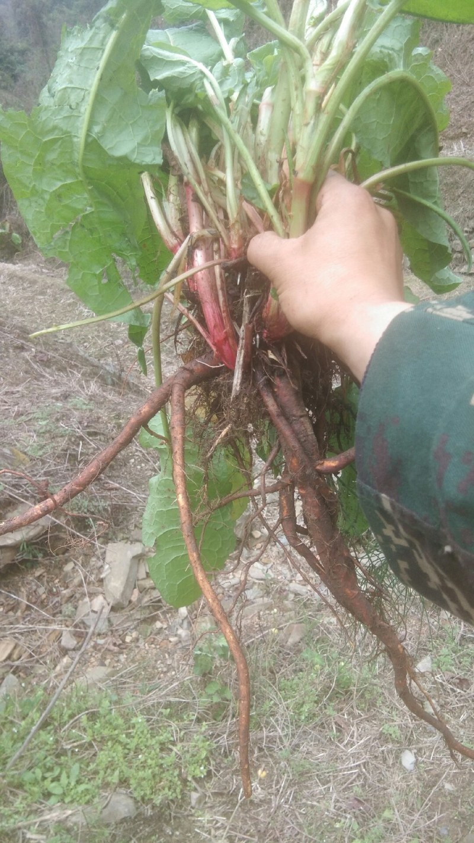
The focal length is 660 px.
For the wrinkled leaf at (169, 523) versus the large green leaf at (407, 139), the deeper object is the wrinkled leaf.
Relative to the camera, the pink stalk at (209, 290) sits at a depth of 16.0 inches.
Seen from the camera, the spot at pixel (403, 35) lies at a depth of 15.8 inches.
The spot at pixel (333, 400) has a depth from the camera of 18.3 inches.
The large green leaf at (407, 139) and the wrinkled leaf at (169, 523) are 12.2 inches apart.
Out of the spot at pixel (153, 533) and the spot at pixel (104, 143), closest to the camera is the spot at pixel (104, 143).
